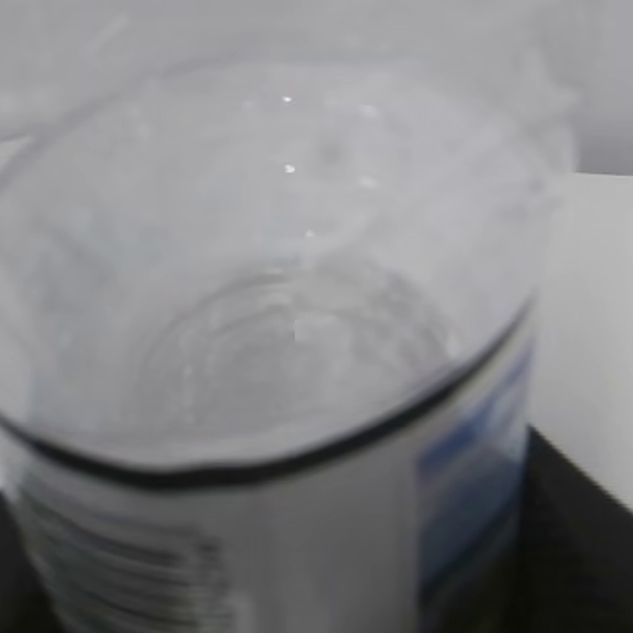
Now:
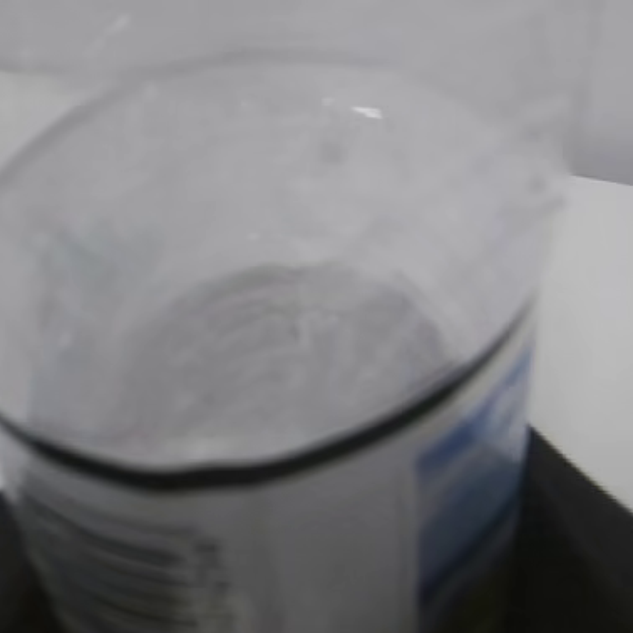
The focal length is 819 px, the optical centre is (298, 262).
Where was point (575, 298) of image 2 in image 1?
[566, 301]
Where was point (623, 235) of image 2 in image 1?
[609, 227]
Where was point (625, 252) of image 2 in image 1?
[612, 244]
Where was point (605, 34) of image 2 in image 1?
[567, 32]
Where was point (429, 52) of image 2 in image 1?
[399, 76]
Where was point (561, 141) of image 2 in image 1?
[541, 138]
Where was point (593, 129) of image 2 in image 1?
[571, 122]
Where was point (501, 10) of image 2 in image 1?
[462, 27]
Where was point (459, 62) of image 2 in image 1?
[429, 81]
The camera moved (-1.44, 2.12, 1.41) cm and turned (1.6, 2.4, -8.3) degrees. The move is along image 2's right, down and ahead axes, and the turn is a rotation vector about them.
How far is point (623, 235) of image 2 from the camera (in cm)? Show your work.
In image 1: (609, 227)
Lens distortion: small
With the camera's turn undone = (609, 227) rotated by (-1.6, -2.4, 8.3) degrees = (571, 292)
Shift in y = 292 - 235 = 57 px
Pixels from centre = 292 - 262 = 30 px
Depth = (focal length * move down - pixels from centre * move ahead) / shift = (819 * 2.12 - 30 * 1.41) / 57 = (1736.28 - 42.3) / 57 = 1693.98 / 57 = 29.7 cm
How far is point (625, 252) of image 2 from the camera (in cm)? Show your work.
In image 1: (612, 244)
Lens distortion: small
With the camera's turn undone = (612, 244) rotated by (-1.6, -2.4, 8.3) degrees = (571, 309)
Shift in y = 309 - 252 = 57 px
Pixels from centre = 309 - 262 = 47 px
Depth = (focal length * move down - pixels from centre * move ahead) / shift = (819 * 2.12 - 47 * 1.41) / 57 = (1736.28 - 66.27) / 57 = 1670.01 / 57 = 29.3 cm
